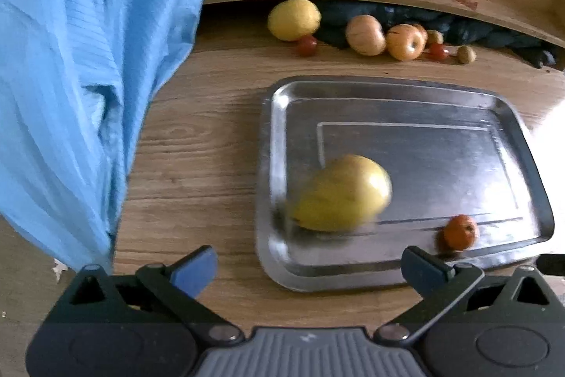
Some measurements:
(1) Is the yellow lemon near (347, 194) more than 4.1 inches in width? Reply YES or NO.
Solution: NO
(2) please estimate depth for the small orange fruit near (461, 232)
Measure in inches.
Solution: Somewhere near 8.1 inches.
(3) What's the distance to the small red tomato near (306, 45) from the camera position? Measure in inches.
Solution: The small red tomato near (306, 45) sits about 12.3 inches away.
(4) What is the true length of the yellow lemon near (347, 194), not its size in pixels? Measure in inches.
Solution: Best guess, 2.7 inches.
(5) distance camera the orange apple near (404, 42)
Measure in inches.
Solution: Depth: 11.8 inches.
